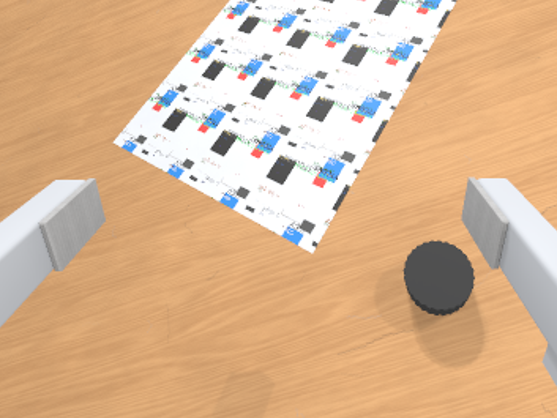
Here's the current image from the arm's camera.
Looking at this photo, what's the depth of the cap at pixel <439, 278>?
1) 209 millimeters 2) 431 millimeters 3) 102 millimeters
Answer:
1) 209 millimeters
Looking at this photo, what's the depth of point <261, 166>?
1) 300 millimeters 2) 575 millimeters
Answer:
1) 300 millimeters
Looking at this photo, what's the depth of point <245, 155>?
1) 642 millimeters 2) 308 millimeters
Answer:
2) 308 millimeters
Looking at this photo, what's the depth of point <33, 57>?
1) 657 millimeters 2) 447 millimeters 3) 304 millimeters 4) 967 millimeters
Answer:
2) 447 millimeters
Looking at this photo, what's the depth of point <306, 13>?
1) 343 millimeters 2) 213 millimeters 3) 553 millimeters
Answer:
1) 343 millimeters
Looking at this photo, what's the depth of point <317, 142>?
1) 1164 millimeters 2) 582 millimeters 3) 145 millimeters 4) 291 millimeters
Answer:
4) 291 millimeters
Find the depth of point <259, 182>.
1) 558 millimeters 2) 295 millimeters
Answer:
2) 295 millimeters
